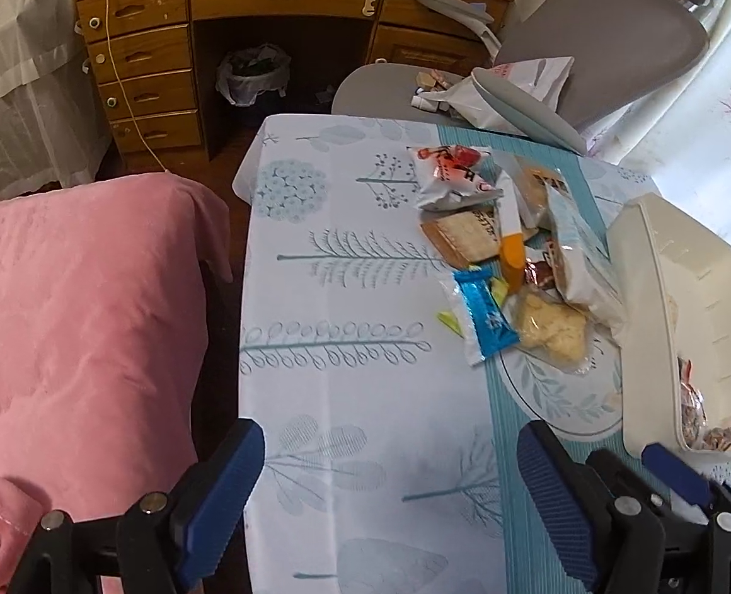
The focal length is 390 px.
[request] Point x=474, y=43: less than 20 inches from camera?
a) No
b) Yes
[reply] a) No
[request] Measure how far point x=419, y=16 and point x=658, y=79 are from each other.
a) 18 inches
b) 38 inches
c) 26 inches
d) 54 inches
[reply] c) 26 inches
[request] Distance from point x=658, y=101 to point x=600, y=513?
a) 17 inches
b) 45 inches
c) 27 inches
d) 10 inches
[reply] c) 27 inches
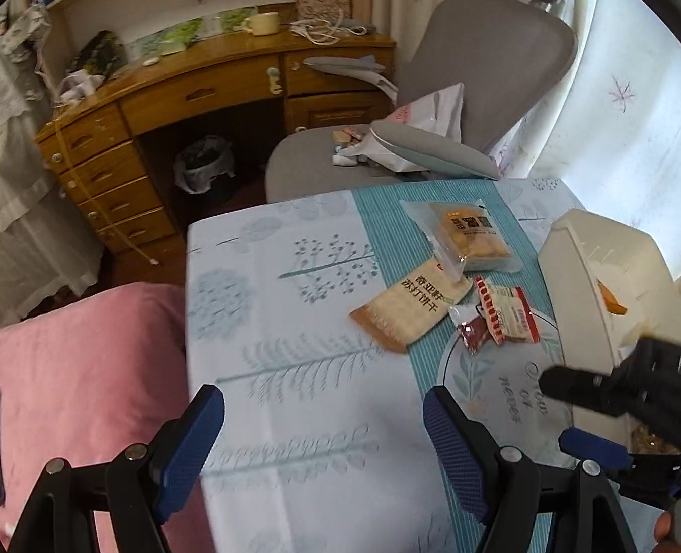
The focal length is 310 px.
[request] Point x=331, y=291: less than 27 inches from camera?
a) Yes
b) No
[reply] a) Yes
[request] Measure how far point x=242, y=464 and point x=554, y=213 are from each other.
a) 89 inches
b) 22 inches
c) 44 inches
[reply] b) 22 inches
[request] Distance from point x=197, y=114 to point x=268, y=95?
a) 9 inches
b) 52 inches
c) 16 inches
d) 29 inches
[reply] a) 9 inches
